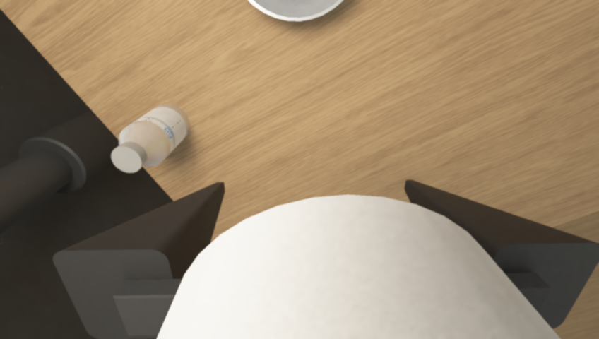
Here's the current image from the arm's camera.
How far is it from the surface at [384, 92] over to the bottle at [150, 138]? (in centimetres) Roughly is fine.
approximately 29cm
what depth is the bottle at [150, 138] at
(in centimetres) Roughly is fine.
approximately 32cm
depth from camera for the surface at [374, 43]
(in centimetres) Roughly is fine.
approximately 35cm
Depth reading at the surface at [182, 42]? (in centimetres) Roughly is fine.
approximately 36cm
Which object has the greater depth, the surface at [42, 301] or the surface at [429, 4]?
the surface at [42, 301]
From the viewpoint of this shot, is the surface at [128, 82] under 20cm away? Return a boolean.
false
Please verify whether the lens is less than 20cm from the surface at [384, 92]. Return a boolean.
false
